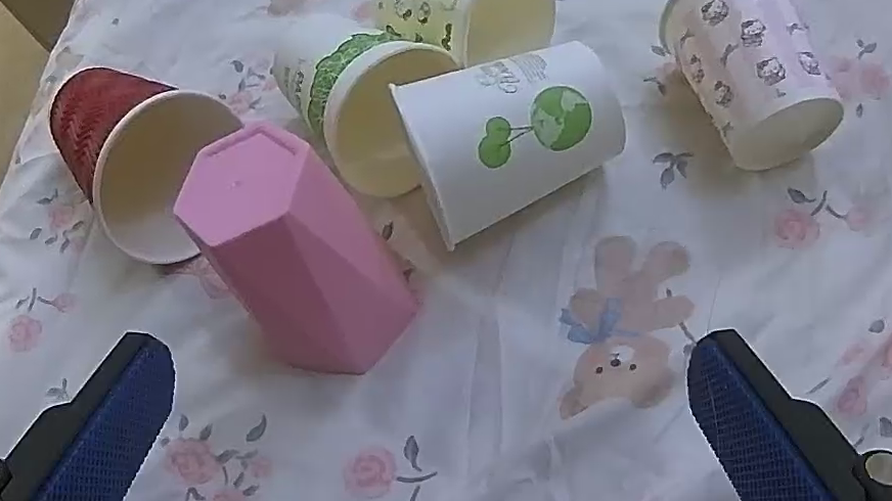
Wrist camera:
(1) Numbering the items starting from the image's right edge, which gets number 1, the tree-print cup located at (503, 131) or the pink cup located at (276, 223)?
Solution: The tree-print cup.
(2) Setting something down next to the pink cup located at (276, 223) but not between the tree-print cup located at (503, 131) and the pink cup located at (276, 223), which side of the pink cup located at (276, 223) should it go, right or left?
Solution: Left.
